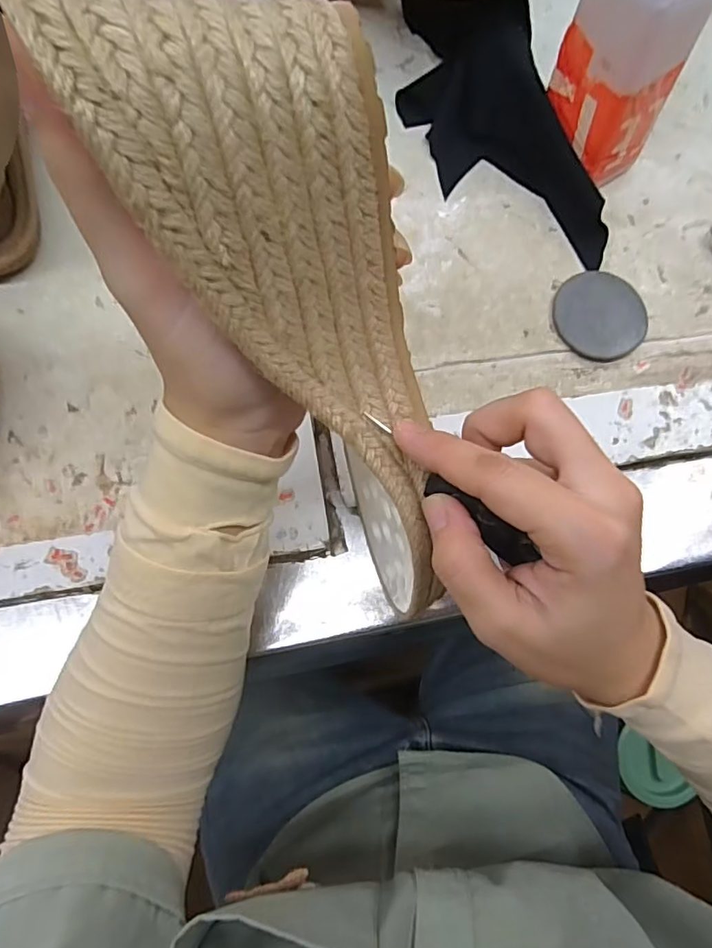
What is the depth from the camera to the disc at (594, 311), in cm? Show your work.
Edges: (551, 316), (648, 316)
Physical span across the line of sight ≈ 5.9 cm
Span in pixels = 648 - 551 = 97 px
Focal length ≈ 530 px
Distance from the camera = focal length · physical span / span in pixels = 530 · 5.9 / 97 = 32.2 cm
